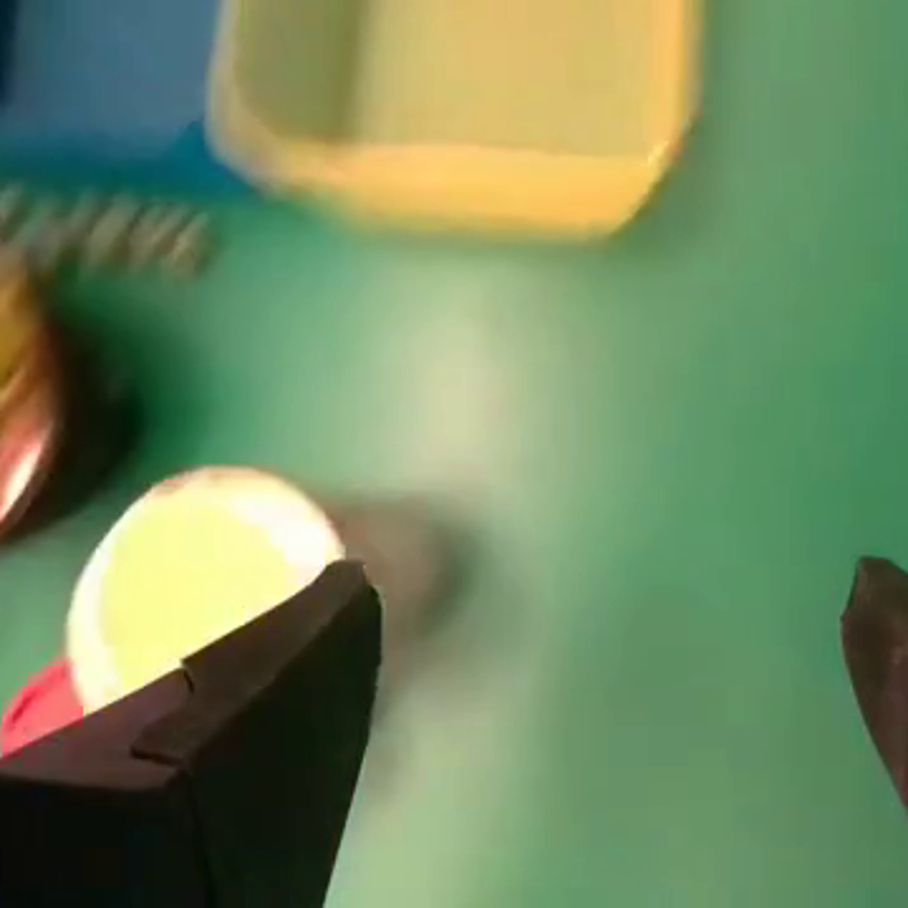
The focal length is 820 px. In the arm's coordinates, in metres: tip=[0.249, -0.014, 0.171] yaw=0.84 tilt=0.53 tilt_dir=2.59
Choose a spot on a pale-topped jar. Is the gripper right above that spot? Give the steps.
Pale-topped jar: at (190, 576)
Where the gripper would land: (620, 606)
Offset right in the picture ≈ -0.099 m
Offset up in the picture ≈ 0.008 m
Picture right, in the arm's axes = (cos(yaw), sin(yaw)) = (cos(0.84), sin(0.84)) = (0.667, 0.745)
Picture up, in the arm's axes = (-sin(yaw), cos(yaw)) = (-0.745, 0.667)
Move = offset right × picture right + offset up × picture up = -0.099 × (0.667, 0.745) + 0.008 × (-0.745, 0.667) = (-0.072, -0.068) m
New position = tip + move = (0.249, -0.014) + (-0.072, -0.068) = (0.177, -0.082) m
Distance to move = √((-0.072)² + (-0.068)²) = 0.099 m
Lined up (within 0.02 m)? 0.099 ≥ 0.02, so no
